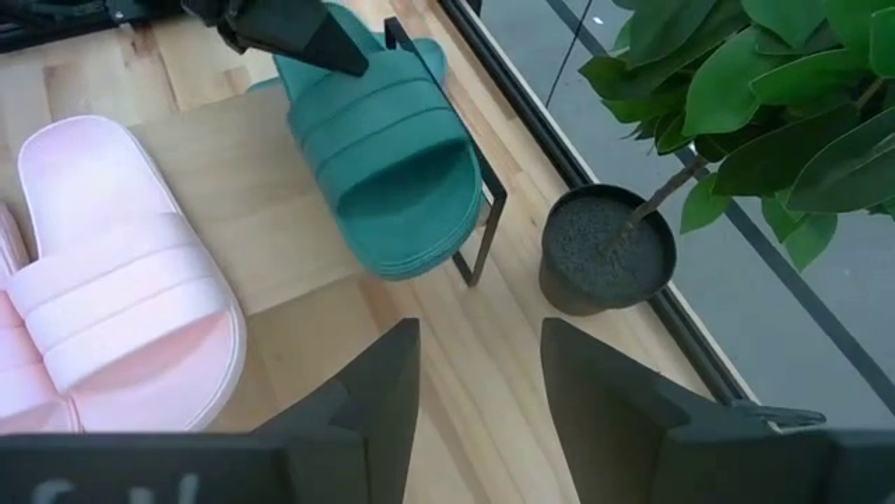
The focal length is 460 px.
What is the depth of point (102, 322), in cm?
24.6
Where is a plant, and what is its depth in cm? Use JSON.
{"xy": [750, 79], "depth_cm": 14.1}
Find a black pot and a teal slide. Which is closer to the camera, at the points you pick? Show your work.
Black pot: at (595, 280), depth: about 40.8 cm
Teal slide: at (383, 140), depth: about 26.9 cm
Comparison: 26.9 < 40.8
Answer: teal slide
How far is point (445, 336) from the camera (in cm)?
46.3
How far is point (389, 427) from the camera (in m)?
0.067
